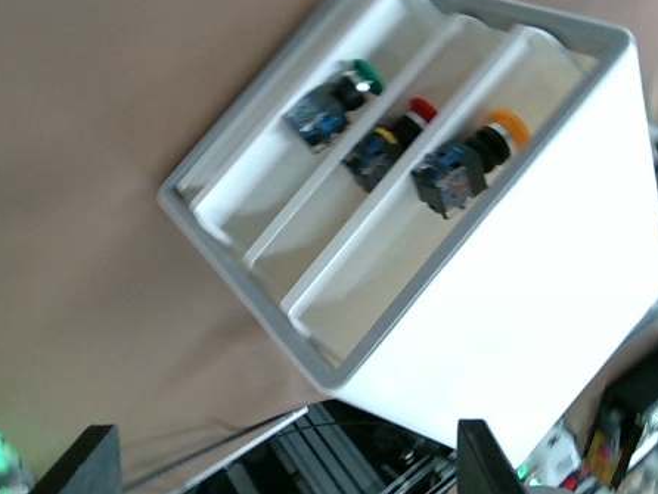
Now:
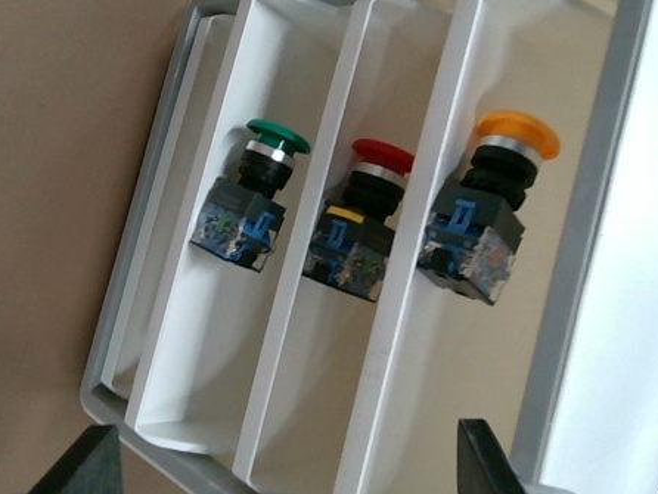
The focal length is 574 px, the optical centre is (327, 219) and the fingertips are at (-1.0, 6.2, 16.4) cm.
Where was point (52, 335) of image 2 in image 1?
[162, 141]
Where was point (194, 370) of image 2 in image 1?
[243, 199]
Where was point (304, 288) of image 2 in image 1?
[338, 170]
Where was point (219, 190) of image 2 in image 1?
[314, 92]
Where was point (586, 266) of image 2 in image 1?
[497, 200]
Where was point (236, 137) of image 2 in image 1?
[340, 66]
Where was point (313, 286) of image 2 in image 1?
[345, 173]
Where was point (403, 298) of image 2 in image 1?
[394, 186]
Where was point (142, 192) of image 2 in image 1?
[262, 76]
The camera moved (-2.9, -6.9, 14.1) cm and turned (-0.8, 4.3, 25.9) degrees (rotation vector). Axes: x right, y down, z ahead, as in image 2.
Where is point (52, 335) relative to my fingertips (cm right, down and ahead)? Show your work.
Same point in image 1: (162, 141)
Lens distortion: small
Corrected for the turn = (162, 141) rotated by (0.8, -4.3, -25.9) degrees = (95, 223)
Disparity in y = 223 - 335 = -112 px
Pixels from centre = 223 - 219 = 4 px
Depth = (focal length · move down - pixels from centre · move ahead) / disparity = (574 · (-6.9) - 4 · 14.1) / (-112) = (-3960.6 - 56.4) / (-112) = -4017 / (-112) = 35.9 cm
Right of the camera ≈ -17.4 cm
Down from the camera ≈ 7.3 cm
Offset = (right, down, depth) - fingertips = (-17.4, 7.3, 35.9) - (-1.0, 6.2, 16.4) = (-16.4, 1.1, 19.5) cm
Would closing now pinch that exact spot? no
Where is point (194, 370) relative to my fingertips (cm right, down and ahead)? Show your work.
Same point in image 1: (243, 199)
Lens distortion: small
Corrected for the turn = (243, 199) rotated by (0.8, -4.3, -25.9) degrees = (198, 240)
Disparity in y = 240 - 370 = -130 px
Pixels from centre = 240 - 219 = 21 px
Depth = (focal length · move down - pixels from centre · move ahead) / disparity = (574 · (-6.9) - 21 · 14.1) / (-130) = (-3960.6 - 296.1) / (-130) = -4256.7 / (-130) = 32.7 cm
Right of the camera = (x - centre x) · depth / focal length = (194 - 327) · 32.7 / 574 = -7.6 cm
Down from the camera = (y - centre y) · depth / focal length = (370 - 219) · 32.7 / 574 = 8.6 cm
Offset = (right, down, depth) - fingertips = (-7.6, 8.6, 32.7) - (-1.0, 6.2, 16.4) = (-6.6, 2.4, 16.3) cm
Would closing now pinch that exact spot? no
